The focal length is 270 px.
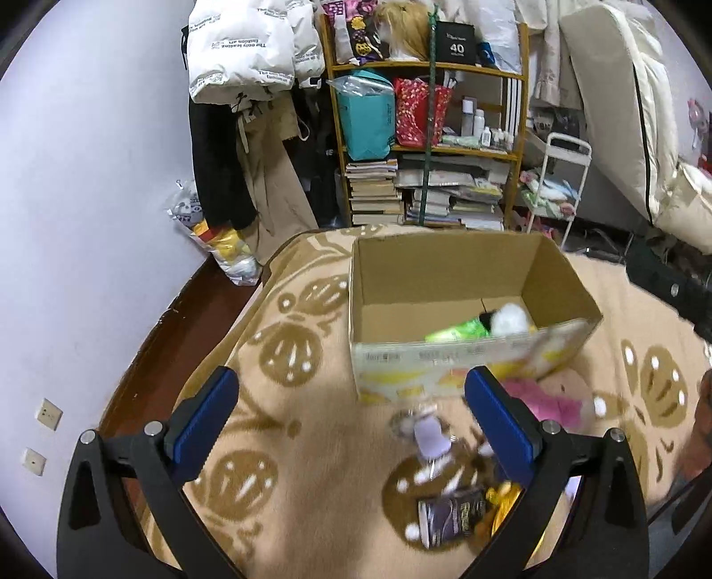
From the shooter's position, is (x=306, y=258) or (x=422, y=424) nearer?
(x=422, y=424)

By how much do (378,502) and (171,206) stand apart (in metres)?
1.022

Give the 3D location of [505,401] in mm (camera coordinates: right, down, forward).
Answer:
(52, 37, 77)

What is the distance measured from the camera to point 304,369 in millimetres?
326

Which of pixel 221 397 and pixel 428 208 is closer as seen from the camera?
pixel 221 397

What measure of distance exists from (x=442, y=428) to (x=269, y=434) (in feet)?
0.617

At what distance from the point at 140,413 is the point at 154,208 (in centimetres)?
75.5

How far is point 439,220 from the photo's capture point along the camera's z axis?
1064 mm

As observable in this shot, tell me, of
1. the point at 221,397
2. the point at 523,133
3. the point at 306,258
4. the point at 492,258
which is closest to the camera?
the point at 221,397

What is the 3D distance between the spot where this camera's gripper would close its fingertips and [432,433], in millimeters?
165

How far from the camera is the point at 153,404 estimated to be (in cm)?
74.4

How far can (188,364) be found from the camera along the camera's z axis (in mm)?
876

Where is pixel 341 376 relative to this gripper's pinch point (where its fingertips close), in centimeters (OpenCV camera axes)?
(-1.2, 6.5, 17.9)

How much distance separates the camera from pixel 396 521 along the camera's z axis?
185mm

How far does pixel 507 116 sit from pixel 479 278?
0.999 m

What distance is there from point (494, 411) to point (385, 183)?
1009 mm

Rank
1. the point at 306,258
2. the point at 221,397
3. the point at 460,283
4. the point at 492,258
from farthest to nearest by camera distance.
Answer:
the point at 306,258, the point at 460,283, the point at 492,258, the point at 221,397

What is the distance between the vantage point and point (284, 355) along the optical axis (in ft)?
1.133

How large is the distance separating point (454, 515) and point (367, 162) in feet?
3.317

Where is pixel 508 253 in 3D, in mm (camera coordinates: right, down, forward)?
(195, -46, 300)

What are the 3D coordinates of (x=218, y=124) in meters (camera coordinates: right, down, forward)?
(-0.418, -0.519, 0.671)

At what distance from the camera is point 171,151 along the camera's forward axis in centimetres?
76.9

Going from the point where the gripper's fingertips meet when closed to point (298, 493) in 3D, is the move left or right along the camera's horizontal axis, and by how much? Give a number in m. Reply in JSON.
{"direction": "left", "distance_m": 0.052}

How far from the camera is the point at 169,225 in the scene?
2.827 ft

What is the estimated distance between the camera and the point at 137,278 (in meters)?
0.762

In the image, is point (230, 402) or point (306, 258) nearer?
point (230, 402)

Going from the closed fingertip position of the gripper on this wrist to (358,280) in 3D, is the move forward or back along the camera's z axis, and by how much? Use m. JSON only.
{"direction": "forward", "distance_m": 0.155}
